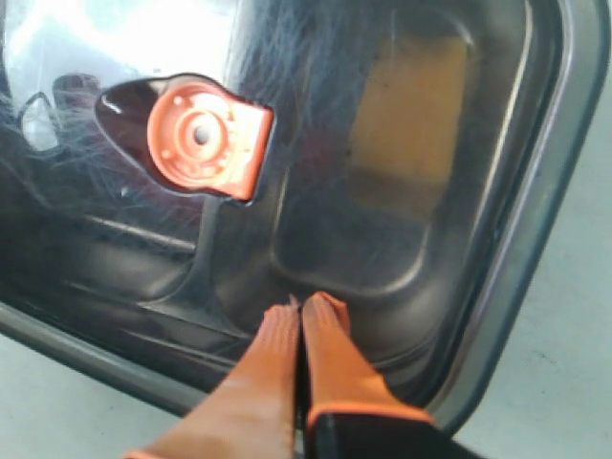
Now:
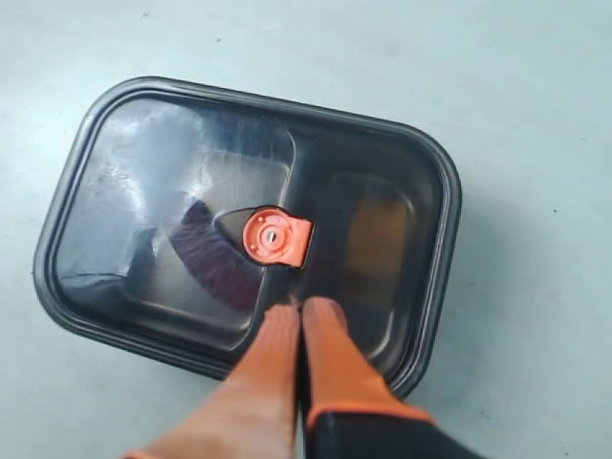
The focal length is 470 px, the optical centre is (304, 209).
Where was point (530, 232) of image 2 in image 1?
out of view
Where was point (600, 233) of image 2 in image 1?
out of view
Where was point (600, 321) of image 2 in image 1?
out of view
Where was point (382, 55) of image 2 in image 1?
out of view
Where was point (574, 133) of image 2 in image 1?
out of view
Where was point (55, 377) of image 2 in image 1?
out of view
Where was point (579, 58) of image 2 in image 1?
out of view
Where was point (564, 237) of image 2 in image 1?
out of view
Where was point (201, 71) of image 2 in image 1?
out of view
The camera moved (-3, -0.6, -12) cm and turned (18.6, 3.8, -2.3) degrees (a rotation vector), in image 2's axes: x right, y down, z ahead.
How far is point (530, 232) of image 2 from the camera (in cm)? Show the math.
Match in image 1: out of view, so can't triangulate
Estimated depth: about 29.9 cm
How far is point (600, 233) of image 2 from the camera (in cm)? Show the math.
Match in image 1: out of view, so can't triangulate
Estimated depth: about 29.3 cm
